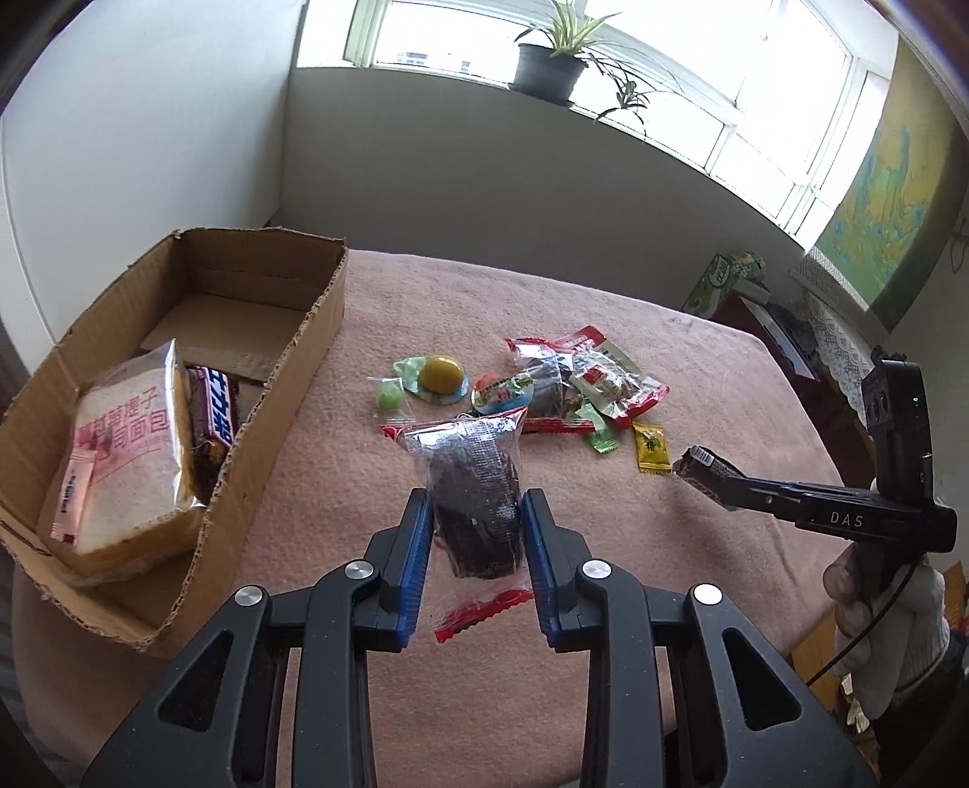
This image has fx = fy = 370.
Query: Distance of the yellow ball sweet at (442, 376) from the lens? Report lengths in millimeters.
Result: 242 mm
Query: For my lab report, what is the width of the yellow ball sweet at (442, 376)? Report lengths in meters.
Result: 0.027 m
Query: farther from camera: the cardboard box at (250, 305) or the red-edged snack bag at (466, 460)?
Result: the cardboard box
